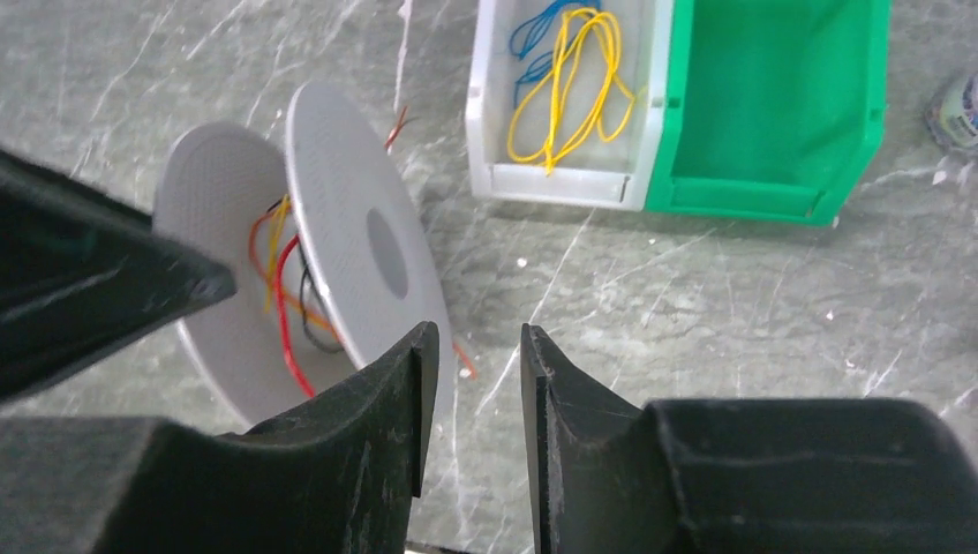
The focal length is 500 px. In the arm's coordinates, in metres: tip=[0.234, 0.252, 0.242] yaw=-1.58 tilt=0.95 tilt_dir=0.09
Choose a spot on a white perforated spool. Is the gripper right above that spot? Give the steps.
White perforated spool: at (222, 185)
Where the gripper would land: (535, 322)
Error right in the image ≈ -0.150 m
Error up in the image ≈ 0.073 m
Image right, in the arm's axes = (cos(yaw), sin(yaw)) = (cos(-1.58), sin(-1.58)) = (-0.009, -1.000)
Image up, in the arm's axes = (-sin(yaw), cos(yaw)) = (1.000, -0.009)
Move = error right × image right + error up × image up = -0.150 × (-0.009, -1.000) + 0.073 × (1.000, -0.009) = (0.074, 0.149) m
Goal = tip + move = (0.234, 0.252) + (0.074, 0.149) = (0.308, 0.401) m
Length of the move = √(0.074² + 0.149²) = 0.166 m
Lined up (within 0.02 m)? 0.166 ≥ 0.02, so no
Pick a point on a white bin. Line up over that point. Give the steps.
White bin: at (599, 178)
Where the gripper would land: (535, 322)
Error right in the image ≈ 0.046 m
Error up in the image ≈ 0.097 m
Image right, in the arm's axes = (cos(yaw), sin(yaw)) = (cos(-1.58), sin(-1.58)) = (-0.009, -1.000)
Image up, in the arm's axes = (-sin(yaw), cos(yaw)) = (1.000, -0.009)
Move = error right × image right + error up × image up = 0.046 × (-0.009, -1.000) + 0.097 × (1.000, -0.009) = (0.097, -0.047) m
Goal = tip + move = (0.234, 0.252) + (0.097, -0.047) = (0.331, 0.205) m
Length of the move = √(0.097² + (-0.047)²) = 0.108 m
Lined up to begin with (within 0.02 m)? 0.108 ≥ 0.02, so no
